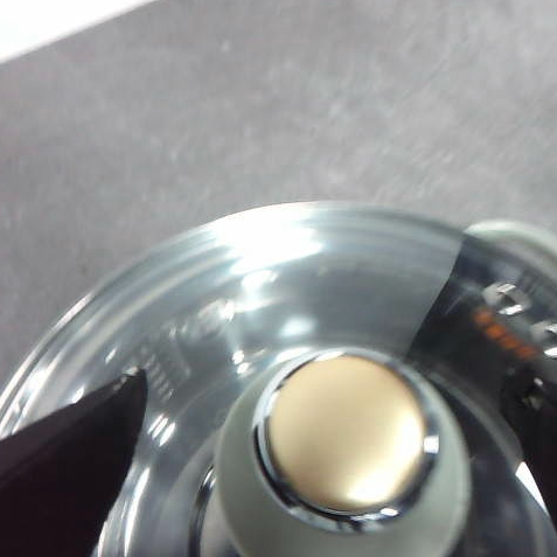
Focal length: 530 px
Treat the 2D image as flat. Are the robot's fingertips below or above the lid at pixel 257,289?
Below
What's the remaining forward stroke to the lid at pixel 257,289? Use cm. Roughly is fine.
Approx. 12 cm
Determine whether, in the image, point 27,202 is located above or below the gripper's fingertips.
Above
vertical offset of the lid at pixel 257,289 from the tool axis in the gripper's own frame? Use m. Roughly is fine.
Down: 0.02 m
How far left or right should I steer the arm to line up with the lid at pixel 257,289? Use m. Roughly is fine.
Left: 0.03 m
